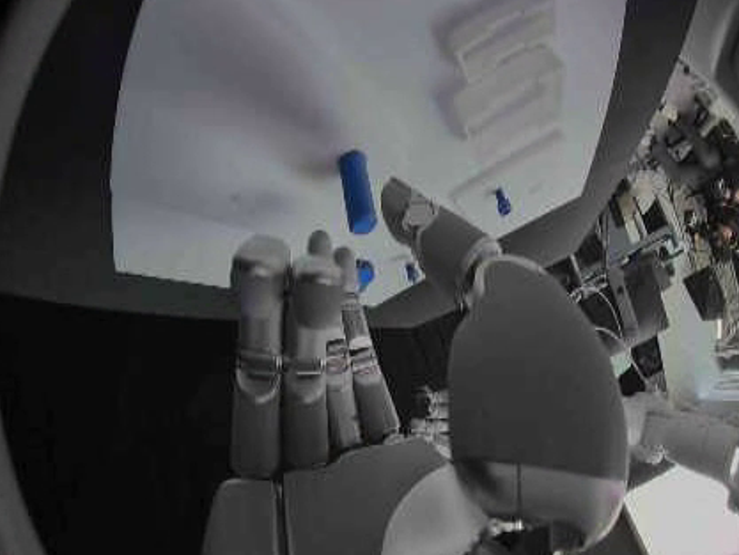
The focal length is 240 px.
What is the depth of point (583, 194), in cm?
28.3
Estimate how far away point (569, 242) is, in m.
0.487
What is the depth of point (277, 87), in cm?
8.7
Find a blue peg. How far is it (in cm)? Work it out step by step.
Location: (357, 190)
Opposite edges: (349, 152), (365, 234)
Size in the image = √((365 − 349)² + (234 − 152)²) = 84 px
Real size ≈ 4.5 cm
Distance from the camera = focal length × real size ÷ size in the image = 240 × 4.5 ÷ 84 = 12.9 cm
